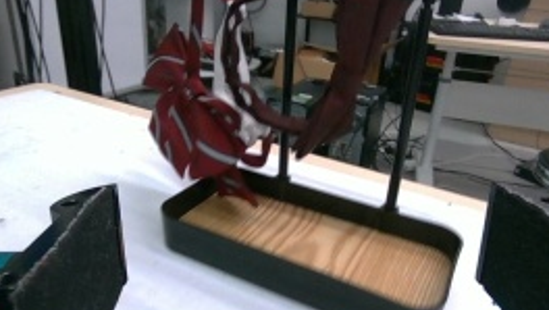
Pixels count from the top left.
How far is the point at (107, 134) from me, looking through this camera? 51.9 cm
Would the point at (188, 55) be farther from the viewpoint than the point at (346, 296)? yes
I'd like to know the distance between the point at (346, 296) and the point at (369, 163). 171.5 cm
Taking the point at (427, 261) as the closer one, how much farther is the point at (40, 71)? 103.6 cm
What is the depth value of the point at (468, 150)? 227.4 cm
Camera-to-point at (369, 163) range? 193.8 cm
